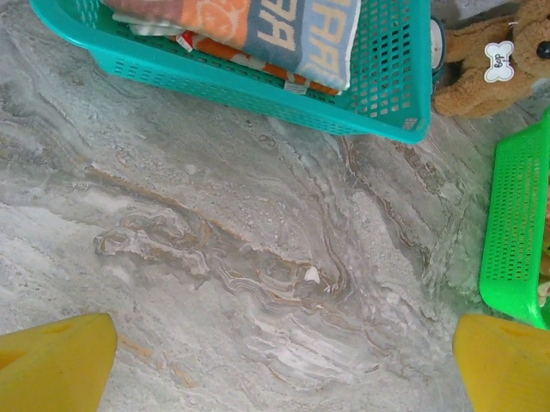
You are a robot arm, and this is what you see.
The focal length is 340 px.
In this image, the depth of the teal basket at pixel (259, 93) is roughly 26 cm.
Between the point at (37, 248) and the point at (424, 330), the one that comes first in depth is the point at (37, 248).
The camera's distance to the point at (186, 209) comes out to 33 cm.
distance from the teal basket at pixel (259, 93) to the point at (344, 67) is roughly 17 cm
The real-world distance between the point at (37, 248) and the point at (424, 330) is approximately 46 cm.
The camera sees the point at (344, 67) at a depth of 38 cm.
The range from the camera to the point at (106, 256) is 29 cm.
